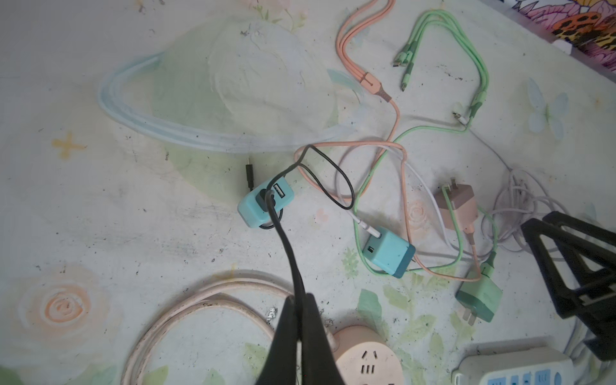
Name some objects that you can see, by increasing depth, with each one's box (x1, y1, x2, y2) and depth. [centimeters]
- blue charger: [237, 177, 294, 228], 19.6 cm
- white cable: [121, 278, 337, 385], 20.3 cm
- white power strip: [333, 326, 405, 385], 23.3 cm
- blue charger: [363, 227, 416, 278], 24.6 cm
- green charger: [456, 251, 503, 326], 28.1 cm
- green charging cable: [393, 10, 489, 124], 30.5 cm
- white power strip: [452, 347, 575, 385], 30.7 cm

